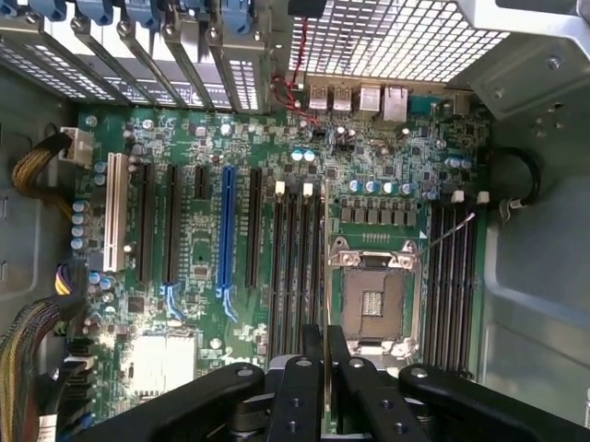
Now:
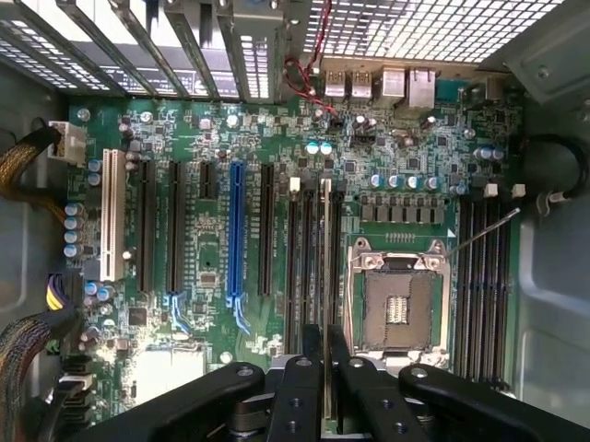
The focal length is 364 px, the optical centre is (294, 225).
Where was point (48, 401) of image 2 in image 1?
[54, 378]
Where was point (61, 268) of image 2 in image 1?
[68, 259]
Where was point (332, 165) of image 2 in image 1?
[315, 170]
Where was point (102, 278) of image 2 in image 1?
[105, 269]
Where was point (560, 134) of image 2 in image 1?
[519, 148]
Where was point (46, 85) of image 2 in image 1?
[59, 95]
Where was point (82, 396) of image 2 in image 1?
[84, 375]
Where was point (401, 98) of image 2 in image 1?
[377, 112]
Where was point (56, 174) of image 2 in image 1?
[65, 174]
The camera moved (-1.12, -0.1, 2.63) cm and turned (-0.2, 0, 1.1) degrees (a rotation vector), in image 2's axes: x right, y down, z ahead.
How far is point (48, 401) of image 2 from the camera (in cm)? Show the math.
Same point in image 1: (54, 378)
Lens distortion: small
With the camera's turn undone = (54, 378) rotated by (0.2, 0, -1.1) degrees = (57, 381)
Disparity in y = 381 - 401 = -20 px
Pixels from centre = 381 - 225 = 156 px
Depth = (focal length * move down - pixels from centre * move ahead) / disparity = (364 * (-0.1) - 156 * 2.63) / (-20) = (-36.4 - 410.28) / (-20) = -446.68 / (-20) = 22.3 cm
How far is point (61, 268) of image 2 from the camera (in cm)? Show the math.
Same point in image 1: (68, 259)
Lens distortion: small
With the camera's turn undone = (68, 259) rotated by (0.2, 0, -1.1) degrees = (69, 262)
Disparity in x = 69 - 61 = 8 px, too small to triangulate
Depth by eye ~ 24.3 cm
